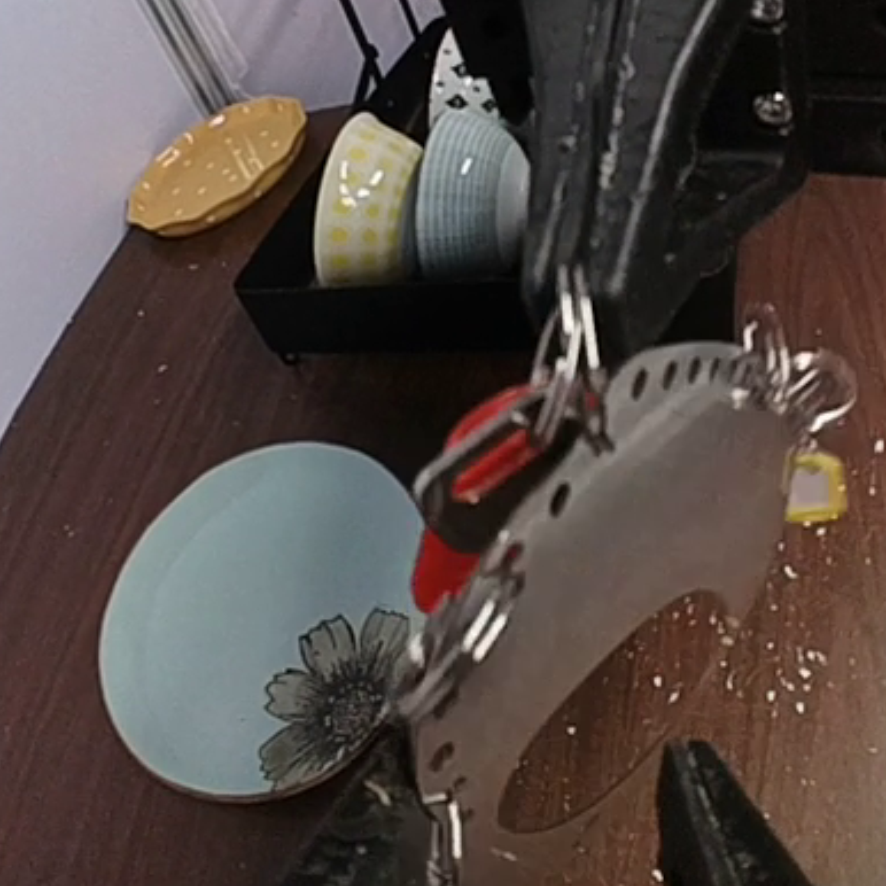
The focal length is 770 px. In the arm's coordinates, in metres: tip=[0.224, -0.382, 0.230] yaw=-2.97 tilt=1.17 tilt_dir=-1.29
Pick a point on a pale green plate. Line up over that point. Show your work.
Pale green plate: pixel (258, 620)
Going straight down, the gripper lands at: (687, 876)
Error right in the image ≈ -0.204 m
Error up in the image ≈ 0.122 m
Image right, in the arm's axes = (cos(yaw), sin(yaw)) = (cos(-2.97), sin(-2.97)) = (-0.985, -0.171)
Image up, in the arm's axes = (-sin(yaw), cos(yaw)) = (0.171, -0.985)
Move = error right × image right + error up × image up = -0.204 × (-0.985, -0.171) + 0.122 × (0.171, -0.985) = (0.222, -0.085) m
Target = tip + move = (0.224, -0.382) + (0.222, -0.085) = (0.446, -0.467) m
Length of the move = √(0.222² + (-0.085)²) = 0.238 m
Lined up to begin with (within 0.02 m)? 0.238 ≥ 0.02, so no
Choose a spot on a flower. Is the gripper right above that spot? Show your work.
Flower: pixel (329, 701)
Going straight down, the gripper lands at: (687, 876)
Error right in the image ≈ -0.156 m
Error up in the image ≈ 0.079 m
Image right, in the arm's axes = (cos(yaw), sin(yaw)) = (cos(-2.97), sin(-2.97)) = (-0.985, -0.171)
Image up, in the arm's axes = (-sin(yaw), cos(yaw)) = (0.171, -0.985)
Move = error right × image right + error up × image up = -0.156 × (-0.985, -0.171) + 0.079 × (0.171, -0.985) = (0.167, -0.051) m
Target = tip + move = (0.224, -0.382) + (0.167, -0.051) = (0.391, -0.433) m
Length of the move = √(0.167² + (-0.051)²) = 0.175 m
Lined up (within 0.02 m)? 0.175 ≥ 0.02, so no
